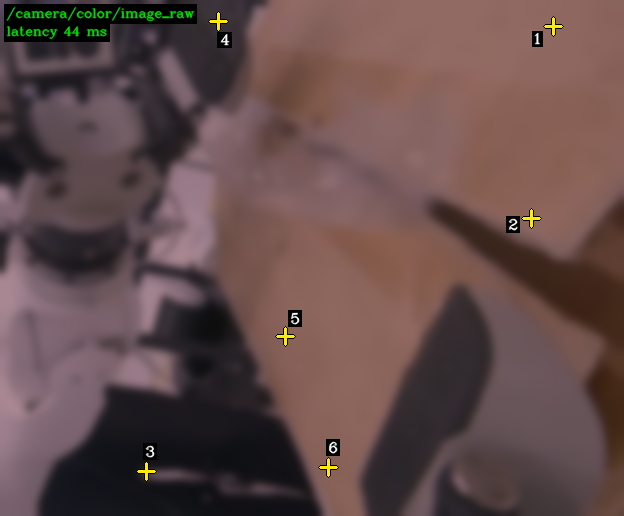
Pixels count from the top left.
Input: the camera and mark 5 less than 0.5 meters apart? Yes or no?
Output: Yes
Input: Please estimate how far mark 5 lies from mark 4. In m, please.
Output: 0.142
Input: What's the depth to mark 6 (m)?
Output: 0.217
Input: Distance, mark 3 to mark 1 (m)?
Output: 0.962
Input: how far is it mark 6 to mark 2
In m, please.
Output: 0.125
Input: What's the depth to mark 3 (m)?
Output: 0.951
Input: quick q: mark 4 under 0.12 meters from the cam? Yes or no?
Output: No
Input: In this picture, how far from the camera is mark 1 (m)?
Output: 0.151
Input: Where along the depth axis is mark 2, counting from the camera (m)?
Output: 0.133
